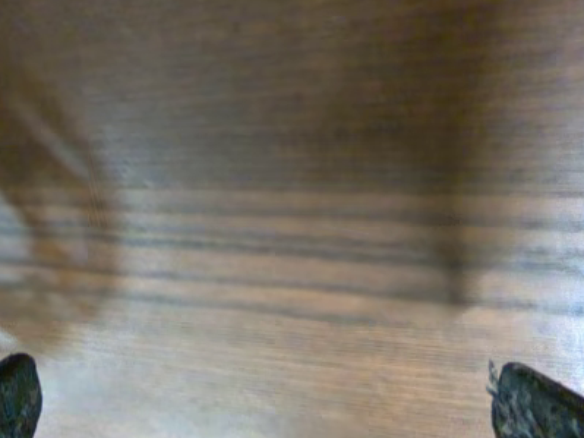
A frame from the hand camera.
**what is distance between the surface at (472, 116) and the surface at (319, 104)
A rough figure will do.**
30 millimetres

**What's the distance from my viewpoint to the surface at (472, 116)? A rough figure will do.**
93 millimetres

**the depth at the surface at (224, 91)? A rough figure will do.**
105 millimetres

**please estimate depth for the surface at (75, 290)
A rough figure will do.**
150 millimetres

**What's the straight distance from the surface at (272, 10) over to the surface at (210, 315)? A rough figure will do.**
84 millimetres

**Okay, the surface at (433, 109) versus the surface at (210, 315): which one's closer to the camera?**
the surface at (433, 109)

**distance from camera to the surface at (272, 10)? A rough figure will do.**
94 millimetres

